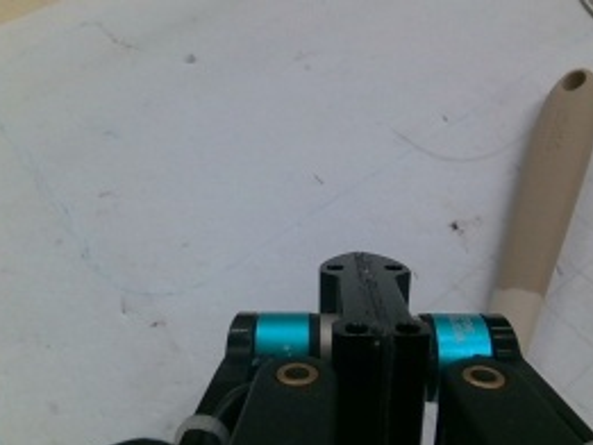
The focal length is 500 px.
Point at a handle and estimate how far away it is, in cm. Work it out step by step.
Location: (548, 191)
Edge pixels: (521, 173), (580, 189)
Span in the image = sqrt((580 - 521)^2 + (189 - 173)^2) = 61 px
Actual span: about 2.2 cm
Depth = focal length * actual span / span in the image = 500 * 2.2 / 61 = 18.0 cm
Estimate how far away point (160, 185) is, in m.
0.203
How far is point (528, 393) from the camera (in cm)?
6.1
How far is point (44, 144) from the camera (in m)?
0.217
